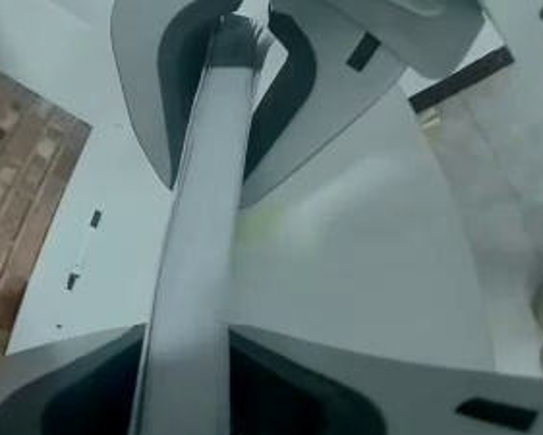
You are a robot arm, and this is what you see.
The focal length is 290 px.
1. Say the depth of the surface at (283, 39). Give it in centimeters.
The surface at (283, 39) sits about 9 centimeters away.
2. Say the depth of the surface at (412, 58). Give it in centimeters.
The surface at (412, 58) sits about 8 centimeters away.
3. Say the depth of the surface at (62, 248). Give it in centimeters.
The surface at (62, 248) sits about 47 centimeters away.
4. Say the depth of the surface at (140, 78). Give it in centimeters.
The surface at (140, 78) sits about 9 centimeters away.
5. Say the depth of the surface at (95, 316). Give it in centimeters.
The surface at (95, 316) sits about 37 centimeters away.
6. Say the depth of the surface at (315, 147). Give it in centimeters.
The surface at (315, 147) sits about 11 centimeters away.
